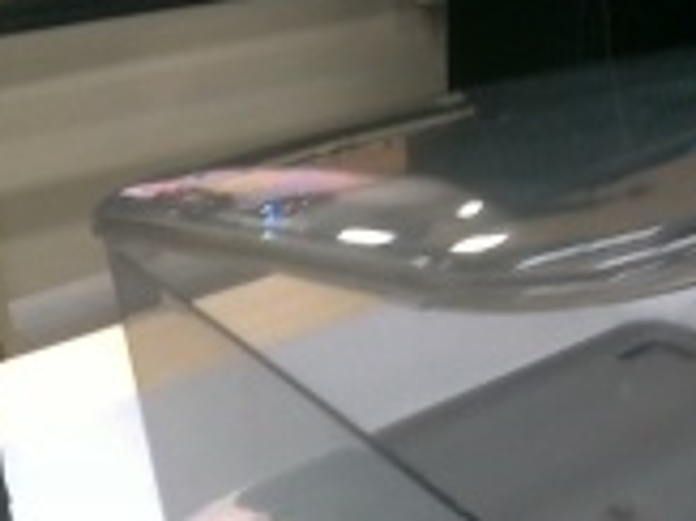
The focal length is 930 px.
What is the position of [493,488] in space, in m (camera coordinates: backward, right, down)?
(-0.284, 0.045, 0.071)

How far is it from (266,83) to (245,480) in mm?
1482

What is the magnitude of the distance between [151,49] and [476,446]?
4.248 ft

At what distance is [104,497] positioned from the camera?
284 millimetres

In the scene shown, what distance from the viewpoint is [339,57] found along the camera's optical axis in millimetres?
1690

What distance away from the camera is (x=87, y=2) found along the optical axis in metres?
1.030

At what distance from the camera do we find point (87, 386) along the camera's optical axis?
0.388 metres

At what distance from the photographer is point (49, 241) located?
4.854 ft

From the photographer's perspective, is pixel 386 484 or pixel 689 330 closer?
pixel 386 484

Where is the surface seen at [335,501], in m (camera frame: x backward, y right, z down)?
(-0.155, -0.002, 0.041)

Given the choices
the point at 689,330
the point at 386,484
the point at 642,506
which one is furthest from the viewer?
the point at 689,330

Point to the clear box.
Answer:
(540,514)

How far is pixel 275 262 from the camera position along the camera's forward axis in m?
0.191

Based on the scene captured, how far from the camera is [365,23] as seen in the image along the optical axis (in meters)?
1.701

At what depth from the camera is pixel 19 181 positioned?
1.421 meters

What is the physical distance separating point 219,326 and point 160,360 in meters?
0.041

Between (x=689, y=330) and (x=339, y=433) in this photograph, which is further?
(x=689, y=330)

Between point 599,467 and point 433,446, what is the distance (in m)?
0.054
